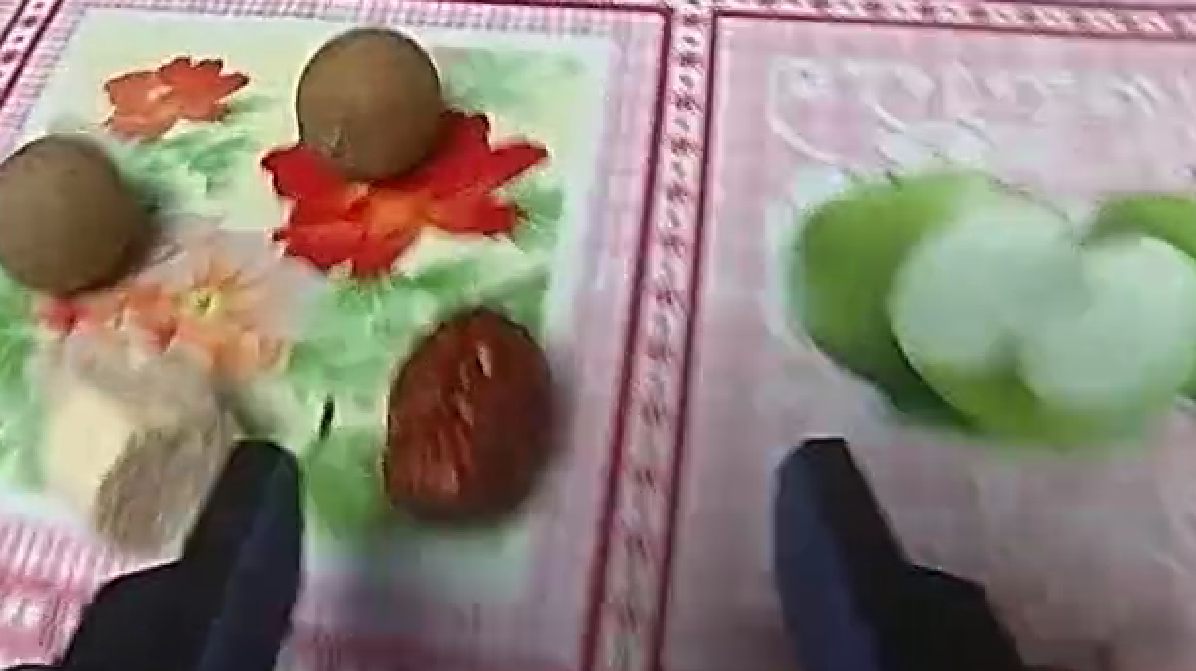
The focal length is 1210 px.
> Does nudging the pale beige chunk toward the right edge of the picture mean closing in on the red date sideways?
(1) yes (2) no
1
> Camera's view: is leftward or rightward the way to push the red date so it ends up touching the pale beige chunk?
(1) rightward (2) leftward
2
